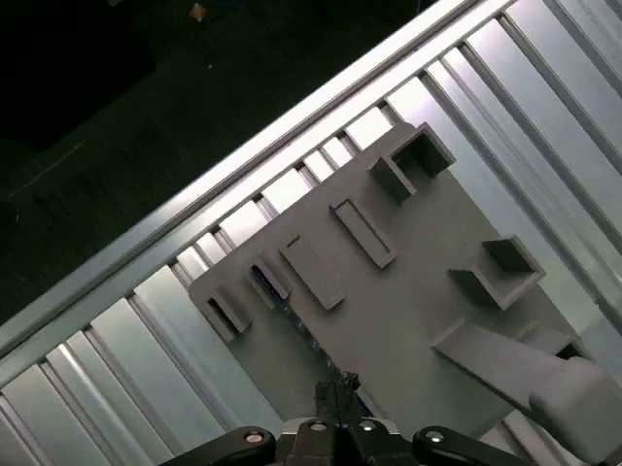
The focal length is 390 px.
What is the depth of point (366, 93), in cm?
29.4
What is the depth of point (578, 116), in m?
0.30
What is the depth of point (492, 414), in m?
0.28
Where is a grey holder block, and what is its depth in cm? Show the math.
Pixel: (503, 272)
Edges: (470, 296), (526, 249)
Apparent size = √((526 - 470)² + (296 - 249)²) = 73 px
Real size ≈ 4.9 cm
Distance = focal length · real size / apparent size = 390 · 4.9 / 73 = 26.2 cm
